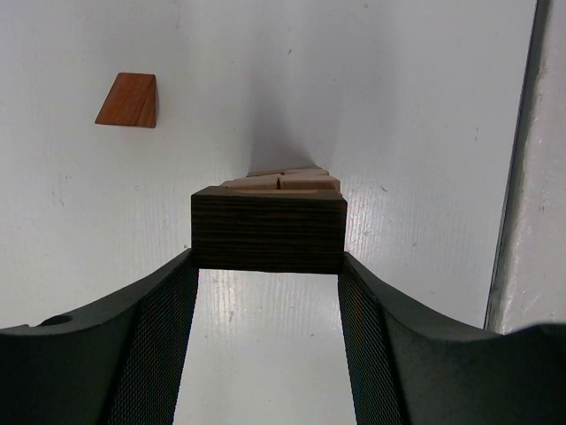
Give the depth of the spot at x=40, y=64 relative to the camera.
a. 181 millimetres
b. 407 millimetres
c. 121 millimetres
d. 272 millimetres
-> d
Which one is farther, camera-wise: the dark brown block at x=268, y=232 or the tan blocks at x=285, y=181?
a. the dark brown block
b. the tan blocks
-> b
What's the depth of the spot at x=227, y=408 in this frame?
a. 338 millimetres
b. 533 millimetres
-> a
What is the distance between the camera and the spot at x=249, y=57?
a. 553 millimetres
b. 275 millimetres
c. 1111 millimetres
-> b
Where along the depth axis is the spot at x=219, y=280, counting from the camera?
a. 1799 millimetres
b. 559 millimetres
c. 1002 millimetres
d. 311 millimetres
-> d
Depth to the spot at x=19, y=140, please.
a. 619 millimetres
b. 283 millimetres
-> b
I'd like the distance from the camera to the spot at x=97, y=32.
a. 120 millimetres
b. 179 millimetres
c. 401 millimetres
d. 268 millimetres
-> d
